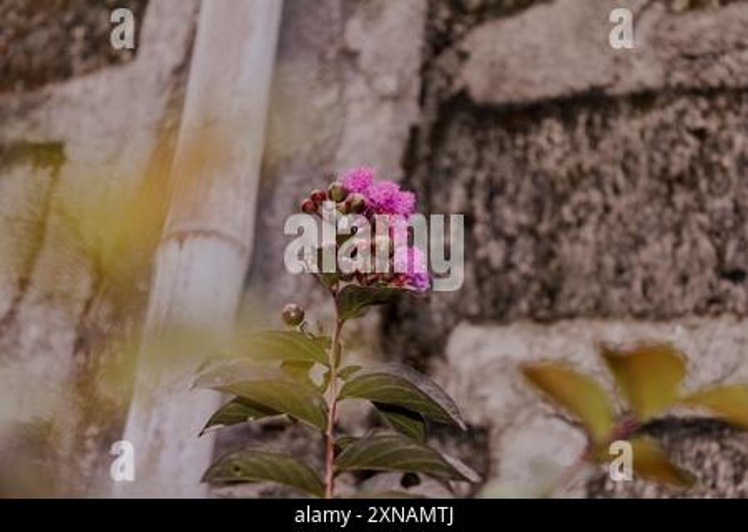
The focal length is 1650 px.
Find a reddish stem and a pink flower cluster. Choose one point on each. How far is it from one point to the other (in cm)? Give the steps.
Reddish stem: pixel (331, 409), depth ≈ 64.8 cm
Pink flower cluster: pixel (399, 213), depth ≈ 67.0 cm
Difference in the image plane ≈ 8.3 cm
Depth difference = 67.0 - 64.8 = 2.2 cm
Total distance = sqrt(difference in the image plane^2 + depth difference^2) = sqrt(8.3^2 + 2.2^2) = 8.6 cm
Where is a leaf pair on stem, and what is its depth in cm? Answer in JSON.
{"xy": [316, 406], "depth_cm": 63.0}
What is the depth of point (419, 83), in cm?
81.6
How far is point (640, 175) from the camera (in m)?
0.76
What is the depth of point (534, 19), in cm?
80.8
